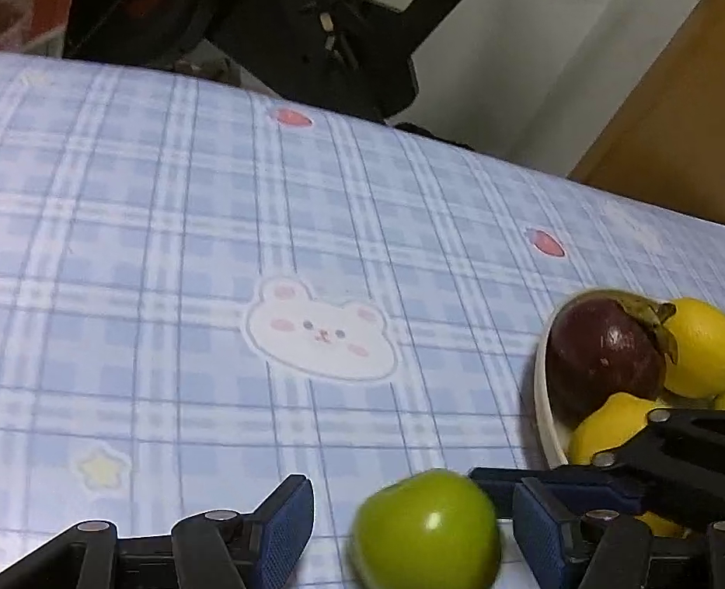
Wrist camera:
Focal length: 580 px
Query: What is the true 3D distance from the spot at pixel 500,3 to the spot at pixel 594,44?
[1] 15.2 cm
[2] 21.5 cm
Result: 2
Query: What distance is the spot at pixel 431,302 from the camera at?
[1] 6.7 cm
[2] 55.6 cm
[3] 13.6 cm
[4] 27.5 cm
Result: 4
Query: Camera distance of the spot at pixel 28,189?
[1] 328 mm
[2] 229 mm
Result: 2
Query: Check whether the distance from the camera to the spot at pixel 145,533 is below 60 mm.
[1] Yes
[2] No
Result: 2
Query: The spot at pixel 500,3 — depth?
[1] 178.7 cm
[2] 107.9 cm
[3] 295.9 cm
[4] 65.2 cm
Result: 2
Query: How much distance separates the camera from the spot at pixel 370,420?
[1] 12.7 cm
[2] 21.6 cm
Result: 2
